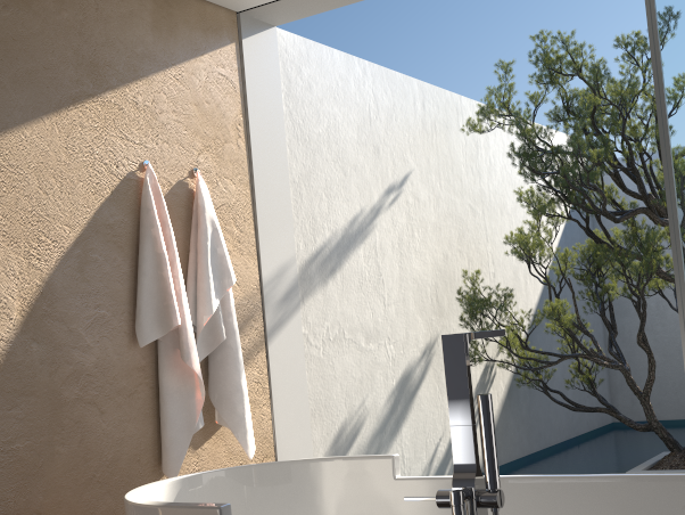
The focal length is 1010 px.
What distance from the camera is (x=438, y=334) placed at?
289 inches

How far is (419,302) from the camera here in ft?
23.5

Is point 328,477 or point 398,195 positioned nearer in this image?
point 328,477

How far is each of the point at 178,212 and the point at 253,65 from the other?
1.15m

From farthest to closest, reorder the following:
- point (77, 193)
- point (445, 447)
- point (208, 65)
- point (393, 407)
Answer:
point (445, 447), point (393, 407), point (208, 65), point (77, 193)

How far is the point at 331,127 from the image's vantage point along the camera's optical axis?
6455 millimetres

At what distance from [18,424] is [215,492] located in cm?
125

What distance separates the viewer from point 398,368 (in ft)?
22.3

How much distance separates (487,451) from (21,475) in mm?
2648

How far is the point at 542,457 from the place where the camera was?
8582 mm

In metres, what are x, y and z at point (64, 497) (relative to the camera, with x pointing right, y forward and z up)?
(-1.18, 4.29, -1.02)

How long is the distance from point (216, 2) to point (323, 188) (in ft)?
4.36

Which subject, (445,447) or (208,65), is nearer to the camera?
(208,65)

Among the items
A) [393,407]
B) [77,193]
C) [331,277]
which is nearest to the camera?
[77,193]

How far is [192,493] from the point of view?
3233 mm

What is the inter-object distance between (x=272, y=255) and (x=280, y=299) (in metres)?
0.25

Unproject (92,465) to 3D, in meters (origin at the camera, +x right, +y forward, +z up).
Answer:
(-1.10, 4.44, -0.91)

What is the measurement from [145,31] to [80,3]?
1.38ft

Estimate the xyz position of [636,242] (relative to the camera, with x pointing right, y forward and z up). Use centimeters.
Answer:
(205, 694, 11)

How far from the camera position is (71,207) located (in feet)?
14.9

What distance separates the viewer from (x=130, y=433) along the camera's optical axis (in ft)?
15.3

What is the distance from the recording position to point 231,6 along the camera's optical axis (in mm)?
5640

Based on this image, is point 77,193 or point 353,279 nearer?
point 77,193
